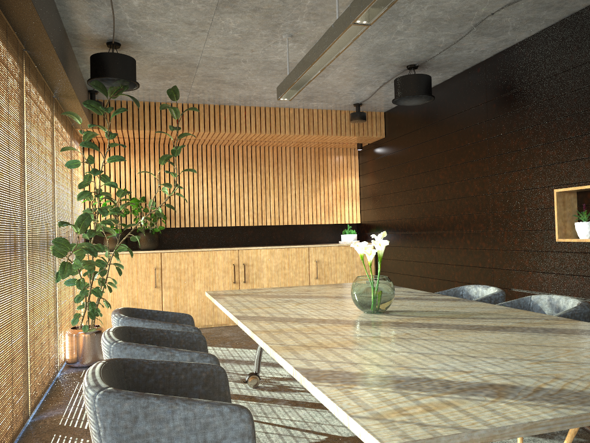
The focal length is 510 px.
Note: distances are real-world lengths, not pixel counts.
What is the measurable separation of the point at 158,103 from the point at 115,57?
8.34 feet

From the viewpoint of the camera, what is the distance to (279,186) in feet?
30.5

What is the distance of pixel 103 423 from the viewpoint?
72.3 inches

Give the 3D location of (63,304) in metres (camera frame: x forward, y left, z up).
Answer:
(6.03, 2.73, -0.98)

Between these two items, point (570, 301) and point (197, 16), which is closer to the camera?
point (570, 301)

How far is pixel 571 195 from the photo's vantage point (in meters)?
4.85

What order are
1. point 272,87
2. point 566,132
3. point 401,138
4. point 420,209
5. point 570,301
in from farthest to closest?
1. point 401,138
2. point 420,209
3. point 272,87
4. point 566,132
5. point 570,301

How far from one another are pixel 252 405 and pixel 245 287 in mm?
4070

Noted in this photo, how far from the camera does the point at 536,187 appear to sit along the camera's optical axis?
5370mm

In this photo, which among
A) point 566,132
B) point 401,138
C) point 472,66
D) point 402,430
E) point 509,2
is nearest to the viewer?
point 402,430

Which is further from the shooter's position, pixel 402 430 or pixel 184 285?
pixel 184 285

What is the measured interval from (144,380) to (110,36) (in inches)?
154

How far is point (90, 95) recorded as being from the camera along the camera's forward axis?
6952mm

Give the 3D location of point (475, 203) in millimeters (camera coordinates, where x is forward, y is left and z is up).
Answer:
(6363, -2242, 219)

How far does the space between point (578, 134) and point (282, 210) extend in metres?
5.36

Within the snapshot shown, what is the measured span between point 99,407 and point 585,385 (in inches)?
66.9

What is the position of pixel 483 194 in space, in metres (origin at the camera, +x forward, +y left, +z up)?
(6.20, -2.29, 0.32)

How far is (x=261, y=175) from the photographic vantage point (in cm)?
922

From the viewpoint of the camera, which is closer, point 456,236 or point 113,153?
point 456,236

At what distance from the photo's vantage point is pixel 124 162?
8.74 metres

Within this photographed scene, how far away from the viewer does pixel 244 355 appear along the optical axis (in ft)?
20.7

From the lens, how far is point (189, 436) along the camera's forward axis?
189 cm

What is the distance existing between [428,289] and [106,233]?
5318 mm
